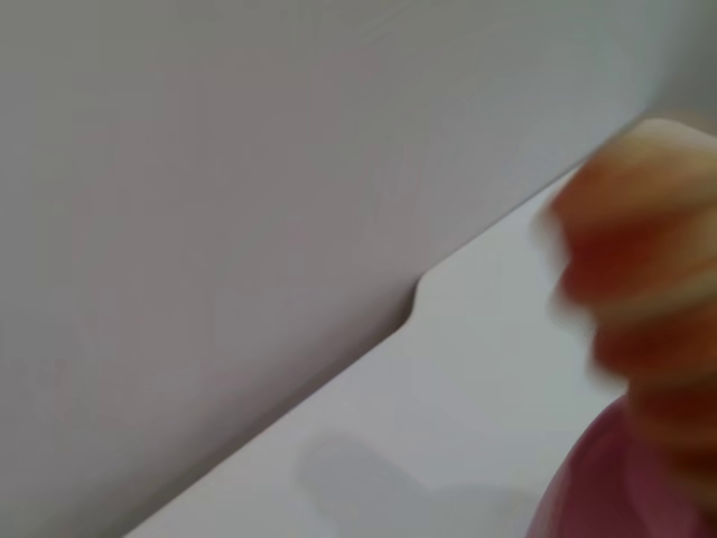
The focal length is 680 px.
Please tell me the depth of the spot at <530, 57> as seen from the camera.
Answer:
450 mm
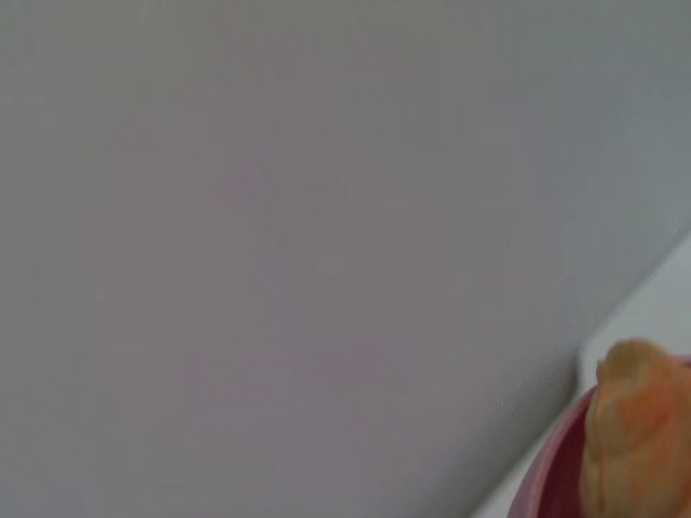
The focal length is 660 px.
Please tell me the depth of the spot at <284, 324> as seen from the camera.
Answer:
307 mm
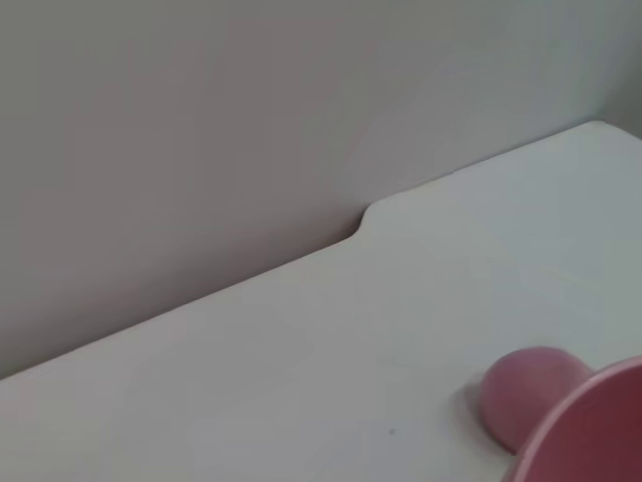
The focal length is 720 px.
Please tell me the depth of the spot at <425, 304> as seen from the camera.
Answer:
480 mm
